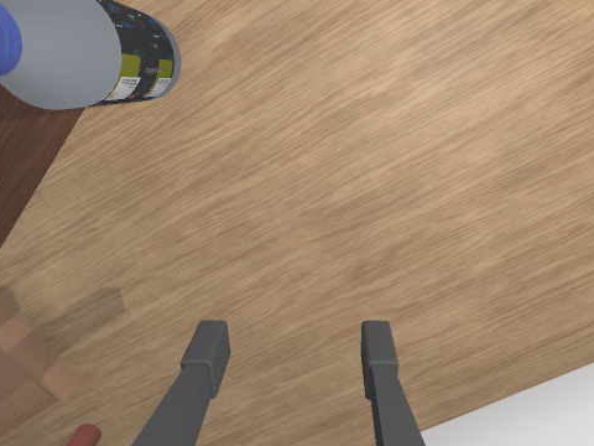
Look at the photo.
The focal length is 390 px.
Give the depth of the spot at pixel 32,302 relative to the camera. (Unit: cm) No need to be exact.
38 centimeters
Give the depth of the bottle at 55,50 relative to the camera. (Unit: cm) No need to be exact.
18 centimeters
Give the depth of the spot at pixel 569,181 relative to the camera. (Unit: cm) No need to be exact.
31 centimeters
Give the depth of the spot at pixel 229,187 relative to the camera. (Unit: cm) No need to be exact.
33 centimeters
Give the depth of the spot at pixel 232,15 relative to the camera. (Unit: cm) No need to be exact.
29 centimeters
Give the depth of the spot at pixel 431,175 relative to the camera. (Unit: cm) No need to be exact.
32 centimeters
